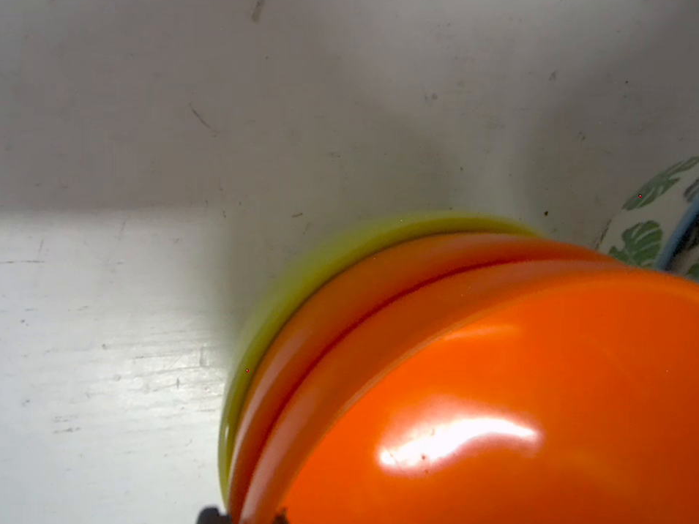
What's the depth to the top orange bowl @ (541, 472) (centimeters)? 14.1
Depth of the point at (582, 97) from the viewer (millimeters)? 190
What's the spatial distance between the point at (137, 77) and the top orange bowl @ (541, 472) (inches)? 5.9
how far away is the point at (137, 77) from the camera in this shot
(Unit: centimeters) 13.4
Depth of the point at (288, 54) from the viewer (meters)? 0.149
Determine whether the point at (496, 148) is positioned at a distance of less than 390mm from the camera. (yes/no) Yes
